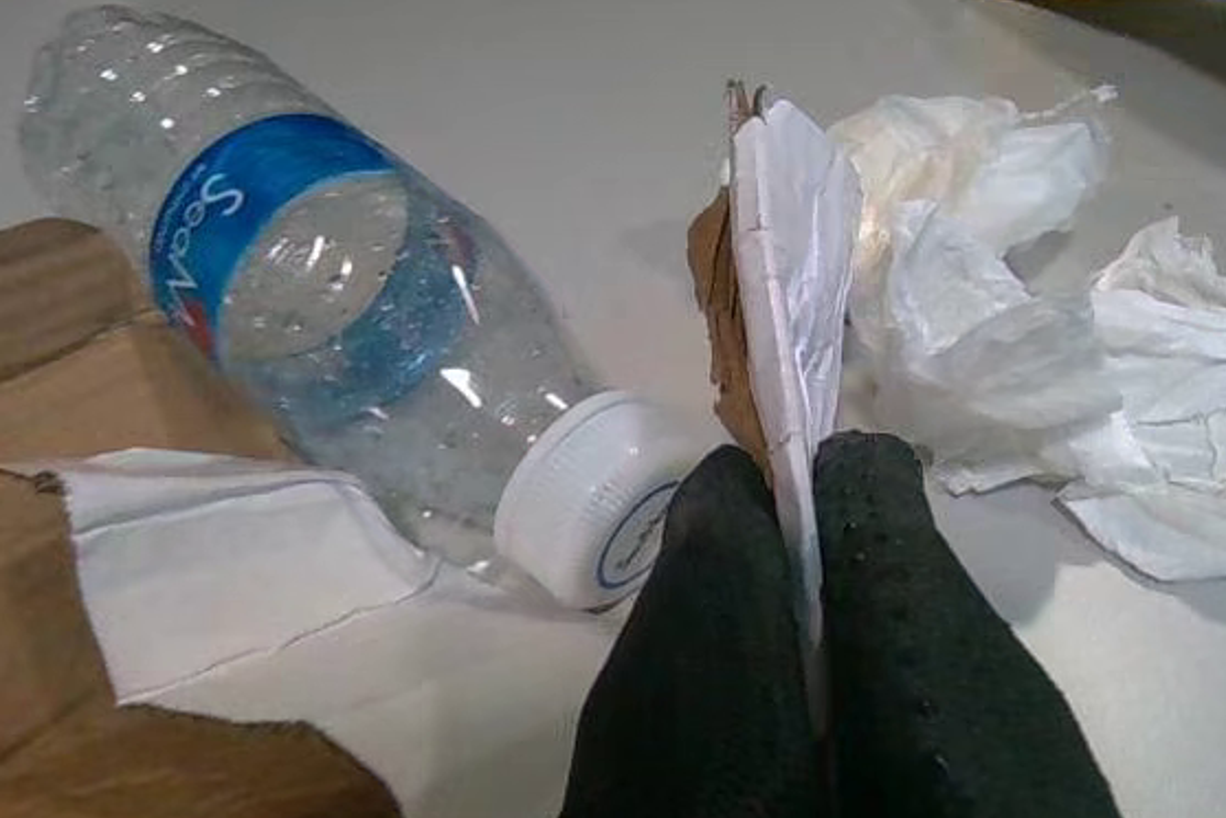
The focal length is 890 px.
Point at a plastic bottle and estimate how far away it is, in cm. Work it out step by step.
Pixel: (363, 304)
Edges: (256, 398), (453, 201)
Size in pixels = √((453 − 256)² + (398 − 201)²) = 279 px
True size ≈ 4.6 cm
Distance from the camera = focal length × true size / size in pixels = 890 × 4.6 / 279 = 14.7 cm
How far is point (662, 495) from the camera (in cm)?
13.3
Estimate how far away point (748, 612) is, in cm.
6.7
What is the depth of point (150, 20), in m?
0.172
